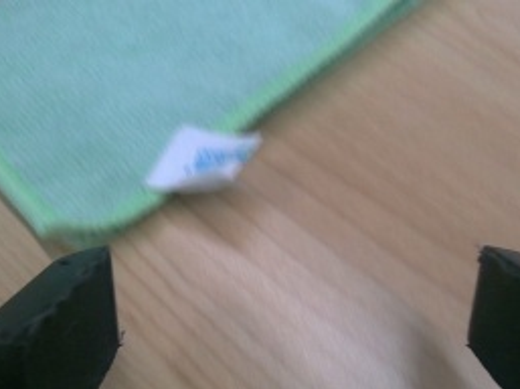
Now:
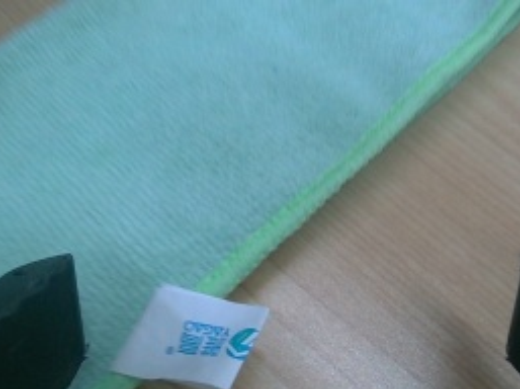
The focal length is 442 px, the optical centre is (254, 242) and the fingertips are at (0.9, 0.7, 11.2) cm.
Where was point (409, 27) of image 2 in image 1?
out of view
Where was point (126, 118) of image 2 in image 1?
[150, 25]
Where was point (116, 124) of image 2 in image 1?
[142, 29]
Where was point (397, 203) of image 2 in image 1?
[367, 91]
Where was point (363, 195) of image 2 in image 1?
[338, 81]
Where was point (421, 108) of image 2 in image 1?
[385, 12]
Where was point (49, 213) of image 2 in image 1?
[95, 87]
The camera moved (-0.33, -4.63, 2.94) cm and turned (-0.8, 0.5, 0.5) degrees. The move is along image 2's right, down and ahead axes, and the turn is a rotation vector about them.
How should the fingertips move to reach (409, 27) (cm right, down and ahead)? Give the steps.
Match in image 1: out of view, so can't triangulate
Depth ≈ 14.8 cm
Right of the camera = (x - centre x) × depth / focal length = (409 - 254) × 14.8 / 442 = 5.2 cm
Down from the camera = (y - centre y) × depth / focal length = (27 - 242) × 14.8 / 442 = -7.2 cm
From the fingertips = (right, down, depth) - fingertips = (5.2, -7.2, 14.8) - (0.9, 0.7, 11.2) = (4.3, -7.9, 3.6) cm
Between the fingers? no
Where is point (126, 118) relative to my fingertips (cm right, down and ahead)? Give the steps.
Match in image 1: (150, 25)
Lens distortion: small
Without the rotation = (150, 25) rotated by (0.8, -0.5, -0.5) degrees = (143, 18)
Parallax in y = 18 - 118 = -100 px
Pixels from centre = 18 - 242 = -224 px
Depth = (focal length × move down - pixels from centre × move ahead) / parallax = (442 × (-4.63) - (-224) × 2.94) / (-100) = (-2046.46 - (-658.56)) / (-100) = -1387.9 / (-100) = 13.9 cm
Right of the camera = (x - centre x) × depth / focal length = (126 - 254) × 13.9 / 442 = -4.0 cm
Down from the camera = (y - centre y) × depth / focal length = (118 - 242) × 13.9 / 442 = -3.9 cm
From the fingertips = (right, down, depth) - fingertips = (-4.0, -3.9, 13.9) - (0.9, 0.7, 11.2) = (-4.9, -4.6, 2.7) cm
Between the fingers? no
